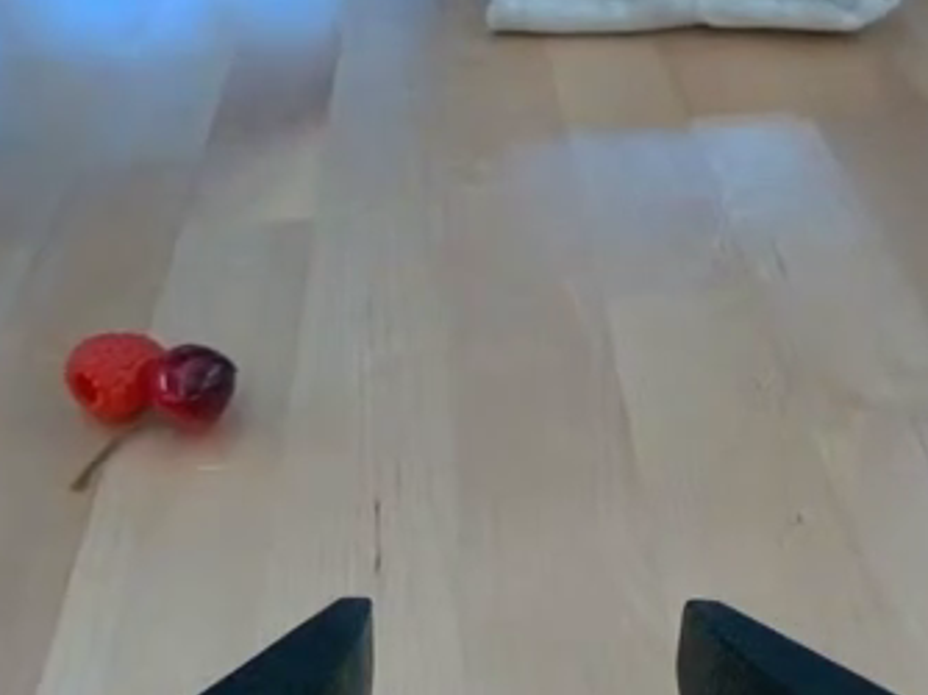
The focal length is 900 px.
Distance and direction, both horizontal and vertical, from the gripper's aim to the red raspberry near (112, 360)?
[1] right by 4 inches, then up by 0 inches
[2] left by 4 inches, then up by 0 inches
Answer: [2] left by 4 inches, then up by 0 inches
Where along the depth axis is the red raspberry near (112, 360), counting from the camera?
[1] 5 inches
[2] 3 inches
[3] 1 inch
[4] 9 inches
Answer: [4] 9 inches
